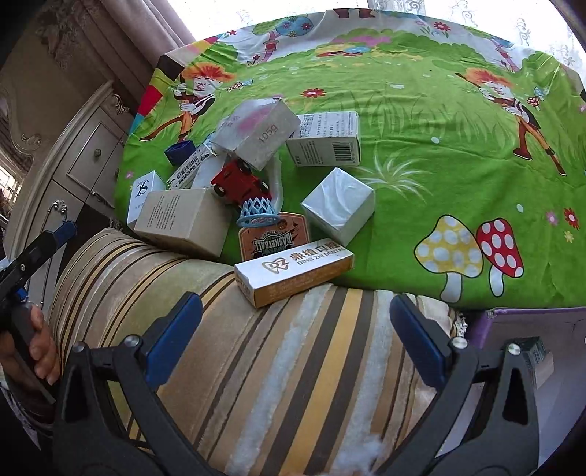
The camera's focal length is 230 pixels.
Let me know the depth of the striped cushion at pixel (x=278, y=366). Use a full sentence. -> In camera coordinates, the striped cushion at pixel (x=278, y=366) has a depth of 95 millimetres.
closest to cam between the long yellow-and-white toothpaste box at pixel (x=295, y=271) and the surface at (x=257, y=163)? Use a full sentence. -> Between the surface at (x=257, y=163) and the long yellow-and-white toothpaste box at pixel (x=295, y=271), the nearer to the camera turns out to be the long yellow-and-white toothpaste box at pixel (x=295, y=271).
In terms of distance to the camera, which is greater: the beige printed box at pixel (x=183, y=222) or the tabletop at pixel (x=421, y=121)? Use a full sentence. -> Checking the beige printed box at pixel (x=183, y=222) against the tabletop at pixel (x=421, y=121), the farther from the camera turns out to be the tabletop.
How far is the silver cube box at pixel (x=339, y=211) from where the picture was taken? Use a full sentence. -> The silver cube box at pixel (x=339, y=211) sits 160 millimetres from the camera.
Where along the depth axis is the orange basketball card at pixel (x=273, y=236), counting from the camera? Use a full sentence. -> The estimated depth of the orange basketball card at pixel (x=273, y=236) from the camera is 189 millimetres.
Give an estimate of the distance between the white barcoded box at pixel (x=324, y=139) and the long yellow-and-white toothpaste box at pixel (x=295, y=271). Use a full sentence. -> The segment joining the white barcoded box at pixel (x=324, y=139) and the long yellow-and-white toothpaste box at pixel (x=295, y=271) has a length of 123 millimetres.
